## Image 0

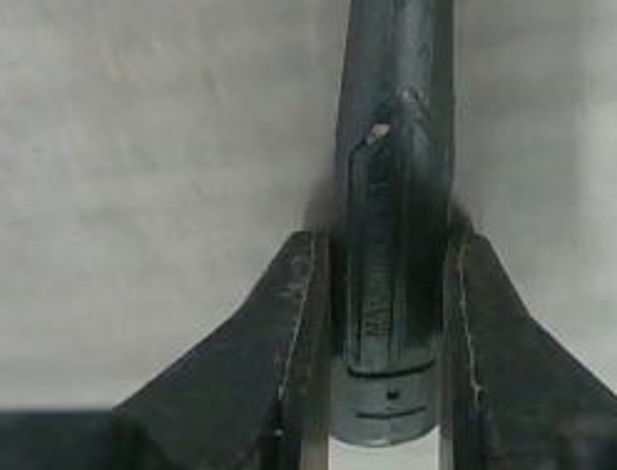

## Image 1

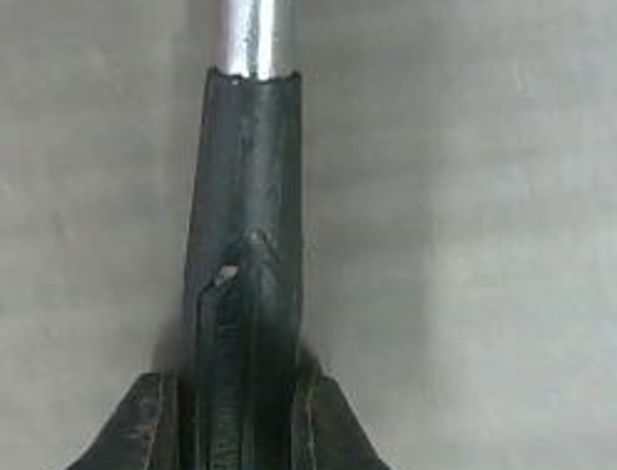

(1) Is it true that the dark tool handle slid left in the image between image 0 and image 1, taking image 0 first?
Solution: Yes.
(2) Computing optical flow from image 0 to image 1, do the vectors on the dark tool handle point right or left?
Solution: Left.
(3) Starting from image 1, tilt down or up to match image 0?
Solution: Down.
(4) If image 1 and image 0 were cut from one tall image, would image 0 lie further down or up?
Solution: Down.
